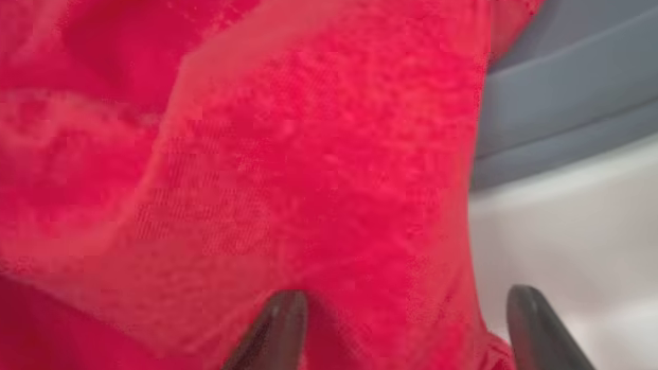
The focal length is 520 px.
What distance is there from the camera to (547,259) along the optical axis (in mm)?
128

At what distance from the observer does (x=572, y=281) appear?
0.133 metres

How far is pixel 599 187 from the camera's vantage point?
10.6 centimetres

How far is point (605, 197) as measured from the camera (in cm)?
10.9
